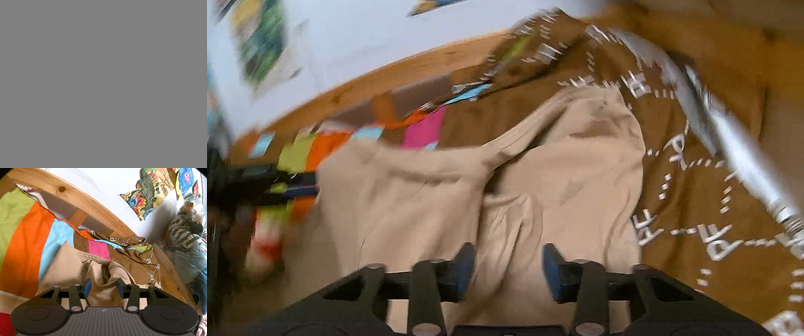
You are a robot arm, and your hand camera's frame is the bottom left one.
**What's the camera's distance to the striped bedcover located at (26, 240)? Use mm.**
Roughly 159 millimetres.

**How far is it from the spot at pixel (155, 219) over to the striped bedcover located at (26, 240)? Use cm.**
Roughly 67.8 centimetres.

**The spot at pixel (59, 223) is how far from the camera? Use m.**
Roughly 0.255 metres.

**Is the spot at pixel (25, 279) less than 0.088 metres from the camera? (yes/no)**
No.

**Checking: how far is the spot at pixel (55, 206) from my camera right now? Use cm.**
Roughly 25.4 centimetres.

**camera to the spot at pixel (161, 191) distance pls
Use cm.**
Roughly 39.3 centimetres.

